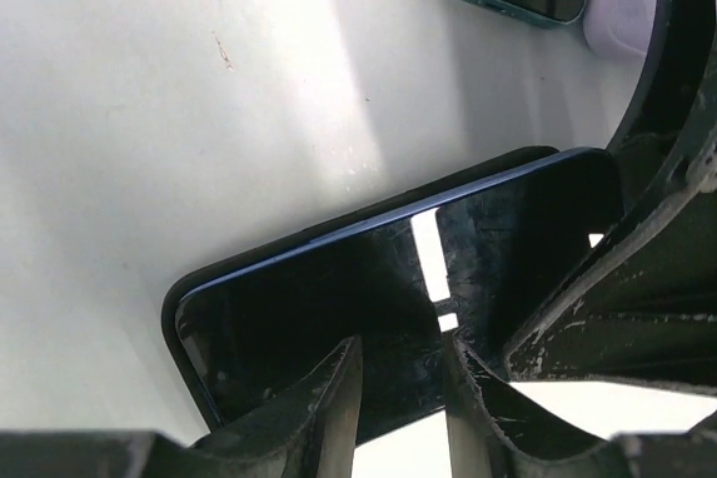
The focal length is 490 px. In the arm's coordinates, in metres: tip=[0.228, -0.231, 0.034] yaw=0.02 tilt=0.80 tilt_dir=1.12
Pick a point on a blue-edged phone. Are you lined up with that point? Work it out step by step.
Blue-edged phone: at (466, 252)
Where the gripper would land if lowered straight down: (386, 331)
Error right in the image ≈ 0.027 m
Error up in the image ≈ 0.024 m
Image right, in the arm's axes = (cos(yaw), sin(yaw)) = (cos(0.02), sin(0.02)) = (1.000, 0.020)
Image up, in the arm's axes = (-sin(yaw), cos(yaw)) = (-0.020, 1.000)
Move = error right × image right + error up × image up = 0.027 × (1.000, 0.020) + 0.024 × (-0.020, 1.000) = (0.027, 0.025) m
New position = tip + move = (0.228, -0.231) + (0.027, 0.025) = (0.255, -0.206) m
Distance to move = √(0.027² + 0.025²) = 0.037 m
Lined up (within 0.02 m)? 0.037 ≥ 0.02, so no
